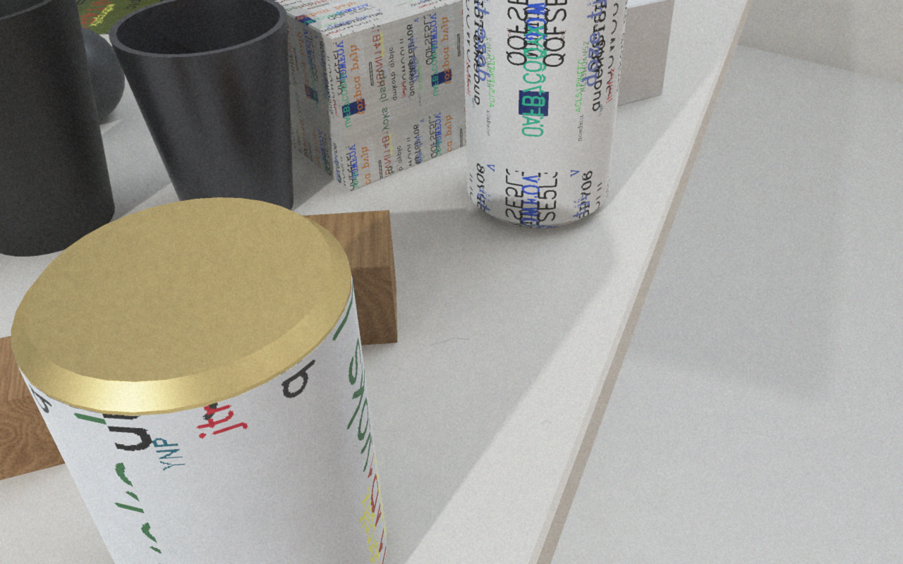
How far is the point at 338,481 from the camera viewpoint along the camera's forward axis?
196mm

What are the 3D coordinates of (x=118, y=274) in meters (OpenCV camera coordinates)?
(-0.075, -0.002, 0.184)

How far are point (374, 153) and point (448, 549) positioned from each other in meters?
0.223

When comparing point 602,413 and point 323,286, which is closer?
point 323,286

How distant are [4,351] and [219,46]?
18.1 cm

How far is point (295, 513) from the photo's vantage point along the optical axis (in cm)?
18.8

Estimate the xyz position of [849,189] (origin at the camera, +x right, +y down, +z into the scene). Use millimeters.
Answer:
(1043, -242, 2155)

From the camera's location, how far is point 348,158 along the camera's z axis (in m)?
0.407

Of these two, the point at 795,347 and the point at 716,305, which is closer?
the point at 795,347

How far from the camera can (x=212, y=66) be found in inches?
12.93

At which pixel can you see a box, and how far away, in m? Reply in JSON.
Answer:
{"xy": [375, 84], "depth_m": 0.395}

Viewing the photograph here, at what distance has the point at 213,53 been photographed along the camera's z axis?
1.067 feet

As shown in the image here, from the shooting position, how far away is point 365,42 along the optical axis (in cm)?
38.1

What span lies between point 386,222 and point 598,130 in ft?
0.344

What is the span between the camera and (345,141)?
40.1cm

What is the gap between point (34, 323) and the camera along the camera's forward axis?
171 millimetres

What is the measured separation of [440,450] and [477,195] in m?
0.146

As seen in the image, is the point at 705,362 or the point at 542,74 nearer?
the point at 542,74
